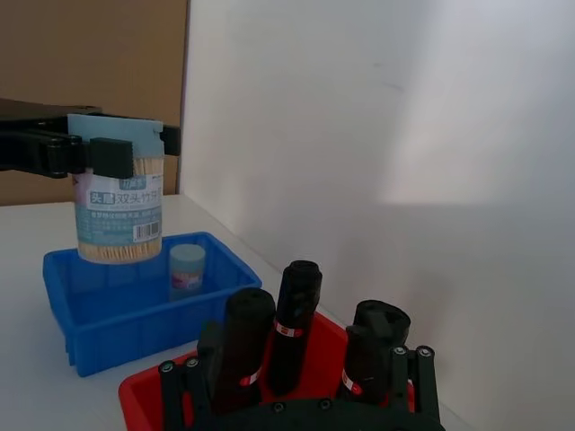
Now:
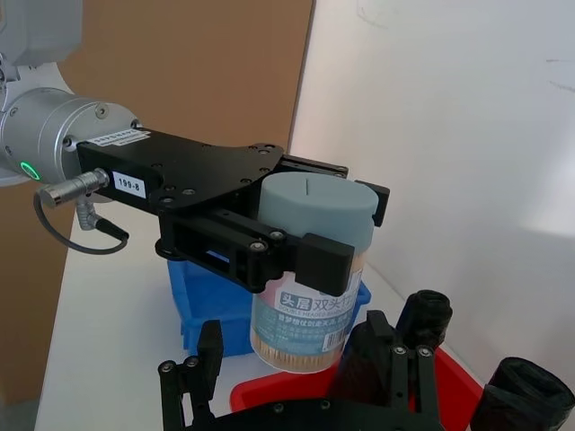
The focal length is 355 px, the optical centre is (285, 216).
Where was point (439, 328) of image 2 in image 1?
[312, 290]
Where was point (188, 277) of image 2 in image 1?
[72, 294]
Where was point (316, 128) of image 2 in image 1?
[203, 138]
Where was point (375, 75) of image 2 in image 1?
[249, 84]
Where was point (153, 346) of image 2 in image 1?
[31, 369]
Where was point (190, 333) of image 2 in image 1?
[73, 344]
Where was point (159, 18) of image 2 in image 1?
[15, 26]
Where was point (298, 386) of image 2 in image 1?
hidden
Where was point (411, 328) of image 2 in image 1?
[289, 295]
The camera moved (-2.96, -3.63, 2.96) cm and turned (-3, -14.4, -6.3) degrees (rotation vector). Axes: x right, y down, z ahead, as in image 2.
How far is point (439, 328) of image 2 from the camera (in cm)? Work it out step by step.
Match in image 1: (312, 290)
Lens distortion: small
Corrected for the turn = (312, 290) rotated by (3, 14.4, 6.3) degrees = (397, 282)
Shift in y = 282 - 328 = -46 px
Pixels from centre = 282 - 216 = 66 px
Depth = (focal length * move down - pixels from centre * move ahead) / shift = (355 * (-3.63) - 66 * 2.96) / (-46) = (-1288.65 - 195.36) / (-46) = -1484.01 / (-46) = 32.3 cm
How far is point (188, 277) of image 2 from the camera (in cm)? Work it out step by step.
Match in image 1: (72, 294)
Lens distortion: small
Corrected for the turn = (72, 294) rotated by (3, 14.4, 6.3) degrees = (175, 251)
Shift in y = 251 - 277 = -26 px
Pixels from centre = 251 - 216 = 35 px
Depth = (focal length * move down - pixels from centre * move ahead) / shift = (355 * (-3.63) - 35 * 2.96) / (-26) = (-1288.65 - 103.6) / (-26) = -1392.25 / (-26) = 53.5 cm
